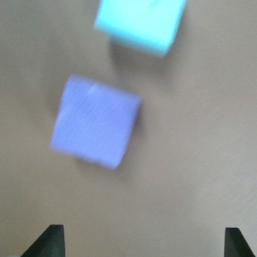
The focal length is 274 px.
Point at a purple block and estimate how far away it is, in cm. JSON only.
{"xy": [96, 120], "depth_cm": 21.9}
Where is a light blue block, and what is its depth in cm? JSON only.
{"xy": [144, 7], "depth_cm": 20.5}
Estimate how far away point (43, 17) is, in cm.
26.0
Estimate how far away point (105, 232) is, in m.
0.299
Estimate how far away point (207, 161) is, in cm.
29.0
